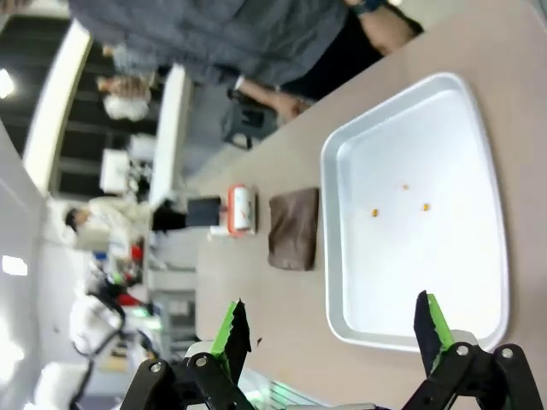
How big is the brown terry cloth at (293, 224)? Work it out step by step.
Physical span ≈ 15.8 cm
Edges: (292, 269), (294, 191)
Apparent span = √((294 − 292)² + (269 − 191)²) = 78 px
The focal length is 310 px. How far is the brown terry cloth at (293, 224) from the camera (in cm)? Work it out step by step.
Distance from the camera = focal length × physical span / apparent span = 310 × 15.8 / 78 = 62.8 cm
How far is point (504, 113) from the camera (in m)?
0.28
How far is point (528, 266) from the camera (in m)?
0.25
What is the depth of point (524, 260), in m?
0.26
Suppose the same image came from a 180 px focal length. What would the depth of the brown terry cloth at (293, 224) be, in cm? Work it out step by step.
Distance from the camera = focal length × physical span / apparent span = 180 × 15.8 / 78 = 36.5 cm
